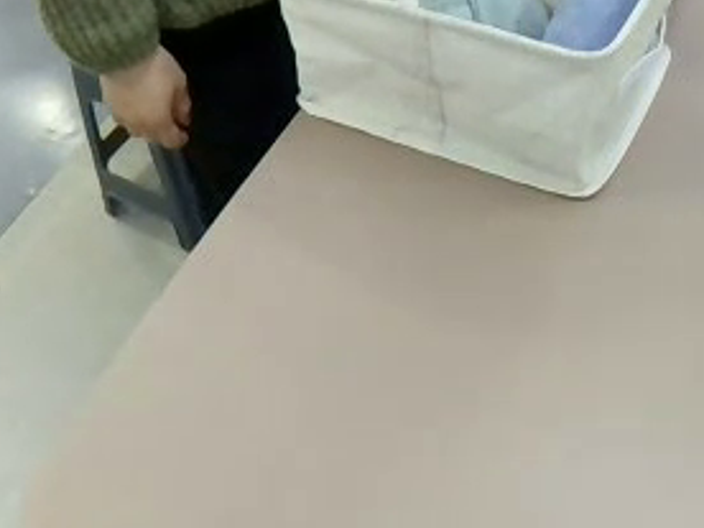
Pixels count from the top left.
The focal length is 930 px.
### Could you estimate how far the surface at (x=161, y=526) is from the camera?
57.6 centimeters

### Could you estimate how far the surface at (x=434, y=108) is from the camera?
71.7 centimeters

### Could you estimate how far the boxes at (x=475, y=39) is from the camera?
64.2 centimeters

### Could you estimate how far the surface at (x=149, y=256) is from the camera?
187.6 centimeters

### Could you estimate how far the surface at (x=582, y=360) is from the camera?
61.7 centimeters

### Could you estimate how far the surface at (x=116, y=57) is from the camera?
81.2 centimeters

